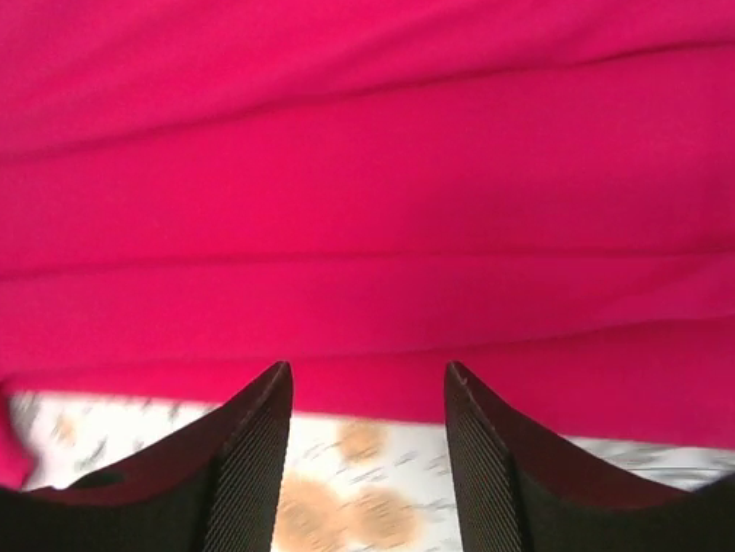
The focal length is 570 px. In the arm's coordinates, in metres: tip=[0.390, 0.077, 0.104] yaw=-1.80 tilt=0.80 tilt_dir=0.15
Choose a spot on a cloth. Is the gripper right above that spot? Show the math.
Cloth: at (368, 165)
Where the gripper would land: (446, 320)
Offset right in the image: about -0.033 m
Offset up in the image: about 0.062 m
Image right, in the arm's axes = (cos(yaw), sin(yaw)) = (cos(-1.80), sin(-1.80)) = (-0.227, -0.974)
Image up, in the arm's axes = (-sin(yaw), cos(yaw)) = (0.974, -0.227)
Move = offset right * image right + offset up * image up = -0.033 * (-0.227, -0.974) + 0.062 * (0.974, -0.227) = (0.068, 0.018) m
New position = tip + move = (0.390, 0.077) + (0.068, 0.018) = (0.458, 0.095) m
Length of the move = sqrt(0.068^2 + 0.018^2) = 0.070 m
Lined up (within 0.02 m)? 0.070 >= 0.02, so no
